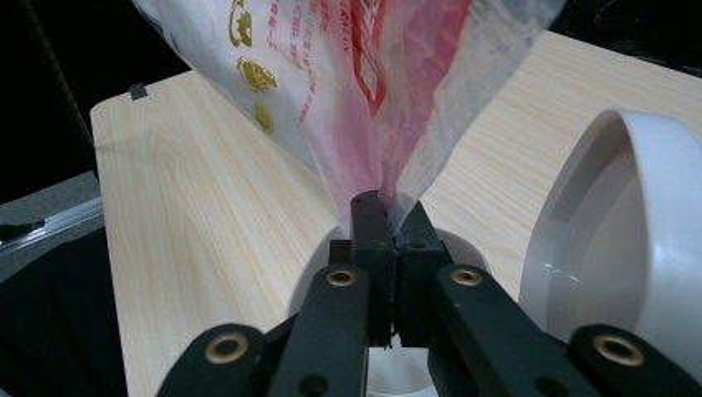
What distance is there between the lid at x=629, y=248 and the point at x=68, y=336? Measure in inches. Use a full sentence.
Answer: The distance of the lid at x=629, y=248 from the point at x=68, y=336 is about 16.9 inches.
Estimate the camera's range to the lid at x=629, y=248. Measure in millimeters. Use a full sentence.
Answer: In this image, the depth of the lid at x=629, y=248 is roughly 97 millimeters.
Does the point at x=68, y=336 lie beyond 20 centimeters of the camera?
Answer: yes
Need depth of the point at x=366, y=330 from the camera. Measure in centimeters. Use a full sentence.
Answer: The point at x=366, y=330 has a depth from the camera of 5.9 centimeters.
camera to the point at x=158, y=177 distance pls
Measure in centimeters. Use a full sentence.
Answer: The z-distance from the camera to the point at x=158, y=177 is 37.0 centimeters.
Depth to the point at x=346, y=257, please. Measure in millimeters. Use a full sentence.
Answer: The depth of the point at x=346, y=257 is 91 millimeters.
